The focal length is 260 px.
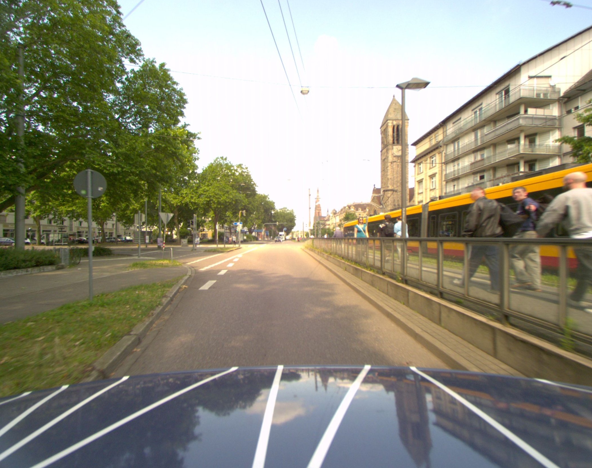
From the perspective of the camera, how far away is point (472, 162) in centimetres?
3396

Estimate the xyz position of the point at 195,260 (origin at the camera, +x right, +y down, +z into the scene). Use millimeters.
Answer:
(-6901, 1831, 17137)

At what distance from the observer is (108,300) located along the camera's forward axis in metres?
5.96

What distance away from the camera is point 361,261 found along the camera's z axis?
27.3ft

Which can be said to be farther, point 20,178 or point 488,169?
point 488,169

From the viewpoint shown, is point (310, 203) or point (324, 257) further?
point (310, 203)

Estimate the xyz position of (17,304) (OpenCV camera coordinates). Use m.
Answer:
(-6.39, 1.61, 5.48)

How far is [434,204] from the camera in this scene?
14793 millimetres

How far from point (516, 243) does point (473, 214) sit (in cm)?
72

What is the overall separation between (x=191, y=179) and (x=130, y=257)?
34780mm

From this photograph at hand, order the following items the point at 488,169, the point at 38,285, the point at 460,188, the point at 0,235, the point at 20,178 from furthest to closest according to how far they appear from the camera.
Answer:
the point at 0,235, the point at 460,188, the point at 488,169, the point at 20,178, the point at 38,285

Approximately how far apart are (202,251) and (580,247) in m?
26.1

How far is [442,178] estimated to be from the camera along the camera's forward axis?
40.7 m

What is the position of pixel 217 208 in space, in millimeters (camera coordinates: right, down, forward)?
(-17206, -5454, 54602)

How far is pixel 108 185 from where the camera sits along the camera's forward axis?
2419 centimetres

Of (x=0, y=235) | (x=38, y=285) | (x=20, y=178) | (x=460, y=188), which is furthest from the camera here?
(x=0, y=235)

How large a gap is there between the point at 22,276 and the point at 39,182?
11.4 meters

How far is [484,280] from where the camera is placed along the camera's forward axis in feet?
14.7

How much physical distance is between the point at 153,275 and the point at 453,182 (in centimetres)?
4100

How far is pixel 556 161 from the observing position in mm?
28002

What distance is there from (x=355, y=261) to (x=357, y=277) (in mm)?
858

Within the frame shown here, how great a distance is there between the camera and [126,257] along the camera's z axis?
1944 cm

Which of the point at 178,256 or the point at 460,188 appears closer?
the point at 178,256
